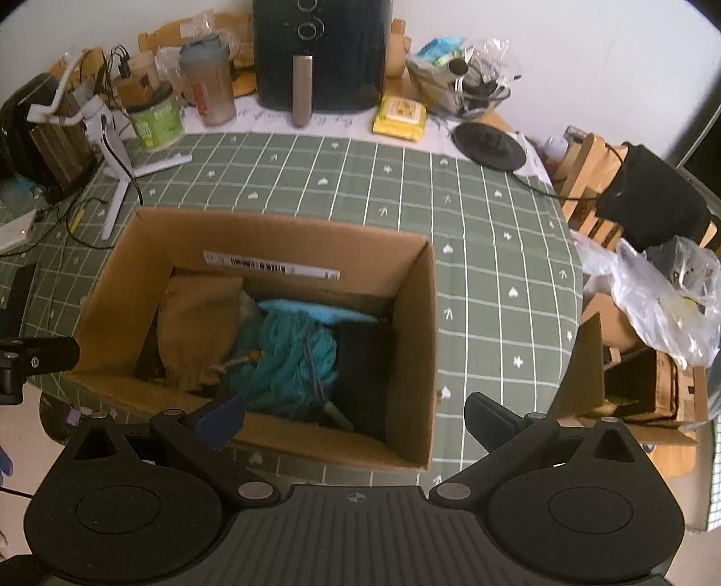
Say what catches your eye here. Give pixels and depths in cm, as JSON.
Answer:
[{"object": "yellow packet", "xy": [401, 117], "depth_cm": 53.0}, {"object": "open cardboard box", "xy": [419, 316], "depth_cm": 23.7}, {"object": "tan cloth", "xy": [198, 325], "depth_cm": 29.1}, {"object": "black air fryer", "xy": [320, 54], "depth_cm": 44.7}]

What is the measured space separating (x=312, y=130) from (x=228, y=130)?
0.550 feet

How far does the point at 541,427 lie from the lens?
80 mm

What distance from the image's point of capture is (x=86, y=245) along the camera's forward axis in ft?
1.383

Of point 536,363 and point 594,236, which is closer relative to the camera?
point 536,363

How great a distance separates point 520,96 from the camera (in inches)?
28.88

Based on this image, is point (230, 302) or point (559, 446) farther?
point (230, 302)

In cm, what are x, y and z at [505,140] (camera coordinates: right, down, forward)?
(29.9, -34.5, 56.4)

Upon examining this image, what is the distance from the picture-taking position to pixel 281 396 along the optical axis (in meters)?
0.253

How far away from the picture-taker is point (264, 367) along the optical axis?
25.9 centimetres

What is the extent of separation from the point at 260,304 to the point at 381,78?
519 mm

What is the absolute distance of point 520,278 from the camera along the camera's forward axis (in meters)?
0.439

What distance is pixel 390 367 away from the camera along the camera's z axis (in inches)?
10.99

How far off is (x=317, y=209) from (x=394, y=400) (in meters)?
0.312

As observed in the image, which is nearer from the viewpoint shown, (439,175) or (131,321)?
(131,321)

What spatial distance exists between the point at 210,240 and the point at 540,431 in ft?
0.926

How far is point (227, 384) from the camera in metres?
0.260

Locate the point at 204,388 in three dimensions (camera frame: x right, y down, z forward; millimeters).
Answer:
(-129, 65, 265)
